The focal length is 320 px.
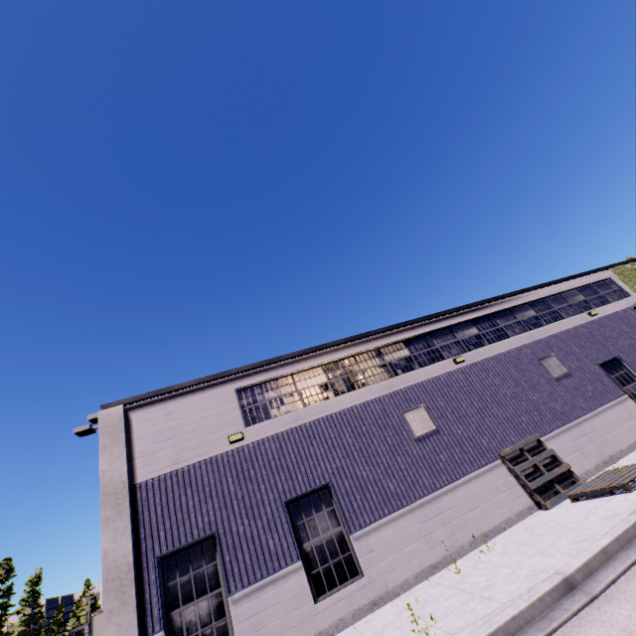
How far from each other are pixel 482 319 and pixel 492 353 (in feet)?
6.64

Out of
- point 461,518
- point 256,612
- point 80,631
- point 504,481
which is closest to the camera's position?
point 256,612

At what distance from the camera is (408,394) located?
483 inches

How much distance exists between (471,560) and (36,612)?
295ft

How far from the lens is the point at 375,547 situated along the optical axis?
916cm

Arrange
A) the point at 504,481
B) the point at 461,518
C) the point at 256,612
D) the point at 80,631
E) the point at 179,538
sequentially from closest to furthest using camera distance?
the point at 256,612
the point at 179,538
the point at 461,518
the point at 504,481
the point at 80,631

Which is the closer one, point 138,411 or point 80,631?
point 138,411

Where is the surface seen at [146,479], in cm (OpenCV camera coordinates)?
(-505, 476, 937)

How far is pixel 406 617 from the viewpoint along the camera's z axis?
22.7ft

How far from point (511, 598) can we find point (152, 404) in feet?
34.4

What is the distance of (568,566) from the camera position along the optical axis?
566 centimetres

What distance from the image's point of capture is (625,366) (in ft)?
48.4

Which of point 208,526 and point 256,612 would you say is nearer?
point 256,612

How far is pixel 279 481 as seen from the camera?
9828 mm

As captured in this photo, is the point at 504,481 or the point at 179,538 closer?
the point at 179,538

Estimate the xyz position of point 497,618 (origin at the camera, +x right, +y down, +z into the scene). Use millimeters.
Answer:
(2880, 4826, 5105)

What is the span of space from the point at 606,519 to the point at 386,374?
718 centimetres

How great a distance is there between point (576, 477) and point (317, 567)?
9.06 m

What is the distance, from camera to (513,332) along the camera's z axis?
15.2m

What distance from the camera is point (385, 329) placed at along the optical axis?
13.8 m

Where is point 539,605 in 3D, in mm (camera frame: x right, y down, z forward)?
(3588, 4668, 5160)

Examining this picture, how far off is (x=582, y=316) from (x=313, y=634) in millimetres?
17927

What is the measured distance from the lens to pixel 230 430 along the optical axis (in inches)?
414
